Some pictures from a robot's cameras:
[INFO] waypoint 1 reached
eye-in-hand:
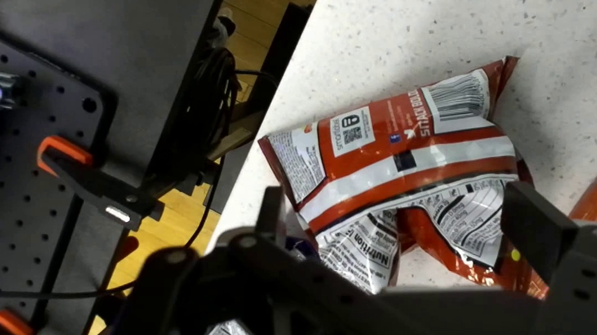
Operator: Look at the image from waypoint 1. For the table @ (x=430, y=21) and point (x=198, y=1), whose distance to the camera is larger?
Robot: point (x=198, y=1)
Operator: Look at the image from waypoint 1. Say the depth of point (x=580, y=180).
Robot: 237 millimetres
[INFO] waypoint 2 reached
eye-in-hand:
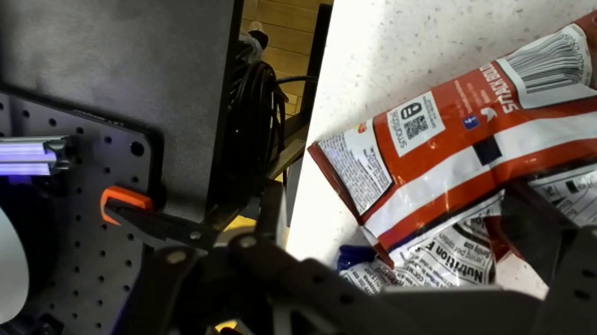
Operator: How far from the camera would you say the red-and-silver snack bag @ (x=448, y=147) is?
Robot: 175 millimetres
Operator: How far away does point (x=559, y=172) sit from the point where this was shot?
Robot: 155 millimetres
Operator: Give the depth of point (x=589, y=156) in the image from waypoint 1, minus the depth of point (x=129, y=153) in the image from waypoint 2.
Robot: -86 millimetres
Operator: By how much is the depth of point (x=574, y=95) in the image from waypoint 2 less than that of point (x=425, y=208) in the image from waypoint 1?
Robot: 50 millimetres
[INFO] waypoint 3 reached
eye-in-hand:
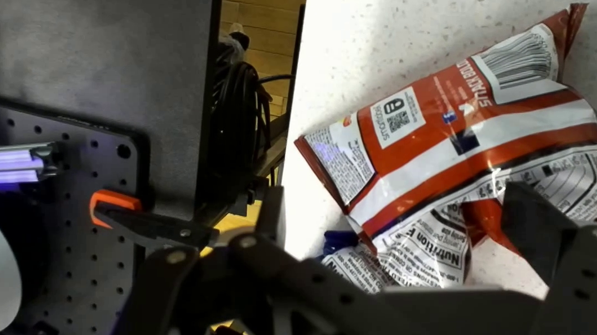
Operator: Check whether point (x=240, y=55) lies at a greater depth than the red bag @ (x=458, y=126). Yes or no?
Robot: yes
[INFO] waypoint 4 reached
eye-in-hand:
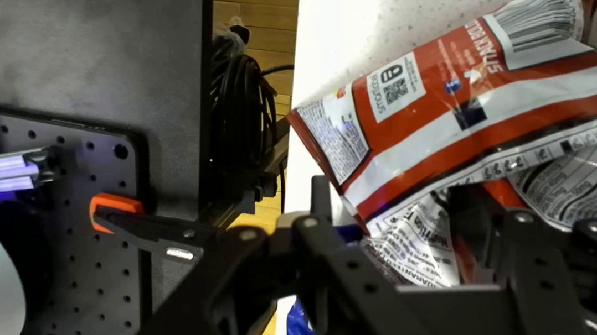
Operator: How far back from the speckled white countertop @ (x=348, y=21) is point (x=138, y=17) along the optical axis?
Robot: 78 millimetres
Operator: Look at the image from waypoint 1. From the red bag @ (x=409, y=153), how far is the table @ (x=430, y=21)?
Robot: 83 millimetres
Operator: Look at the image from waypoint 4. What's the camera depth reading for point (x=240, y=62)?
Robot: 414 millimetres
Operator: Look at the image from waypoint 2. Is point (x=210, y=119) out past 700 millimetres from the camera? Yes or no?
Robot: no
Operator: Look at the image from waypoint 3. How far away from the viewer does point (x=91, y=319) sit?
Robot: 381 millimetres
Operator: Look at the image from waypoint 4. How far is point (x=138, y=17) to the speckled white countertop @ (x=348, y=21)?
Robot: 159 millimetres
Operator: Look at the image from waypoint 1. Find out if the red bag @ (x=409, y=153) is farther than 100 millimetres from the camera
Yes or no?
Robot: yes
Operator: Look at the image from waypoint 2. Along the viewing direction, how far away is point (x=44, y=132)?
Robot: 336 millimetres
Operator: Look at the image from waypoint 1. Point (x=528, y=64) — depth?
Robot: 228 millimetres
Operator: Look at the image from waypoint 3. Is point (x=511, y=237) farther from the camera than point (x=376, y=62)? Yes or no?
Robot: no
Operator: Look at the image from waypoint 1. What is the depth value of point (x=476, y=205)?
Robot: 199 millimetres
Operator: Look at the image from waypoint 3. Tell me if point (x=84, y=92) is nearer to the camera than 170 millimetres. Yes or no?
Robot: no
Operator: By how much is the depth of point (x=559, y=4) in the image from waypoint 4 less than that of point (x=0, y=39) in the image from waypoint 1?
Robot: 179 millimetres
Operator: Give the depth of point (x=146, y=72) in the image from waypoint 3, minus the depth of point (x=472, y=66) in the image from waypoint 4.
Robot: 153 millimetres
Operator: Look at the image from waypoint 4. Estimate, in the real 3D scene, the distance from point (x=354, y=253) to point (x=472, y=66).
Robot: 99 millimetres
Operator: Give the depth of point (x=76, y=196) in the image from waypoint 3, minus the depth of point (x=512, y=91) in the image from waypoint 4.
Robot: 199 millimetres
